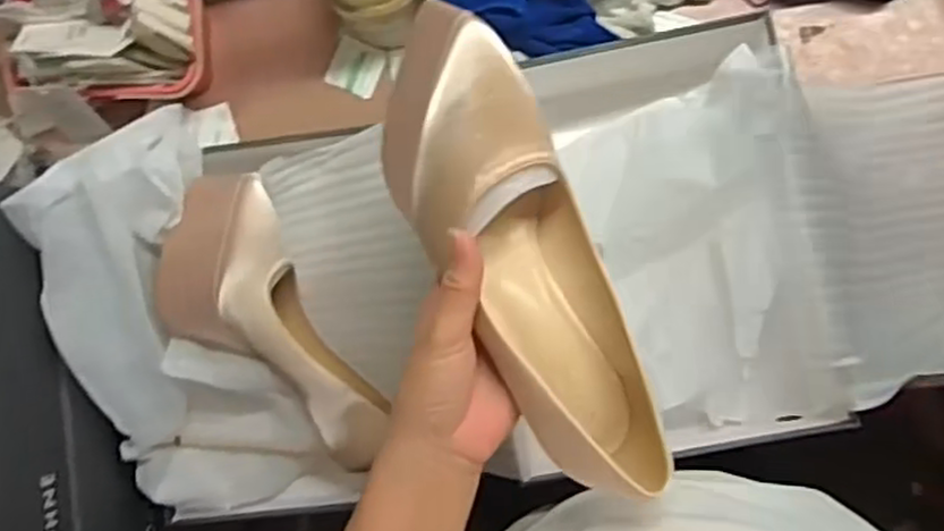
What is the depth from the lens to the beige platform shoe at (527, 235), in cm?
42.5
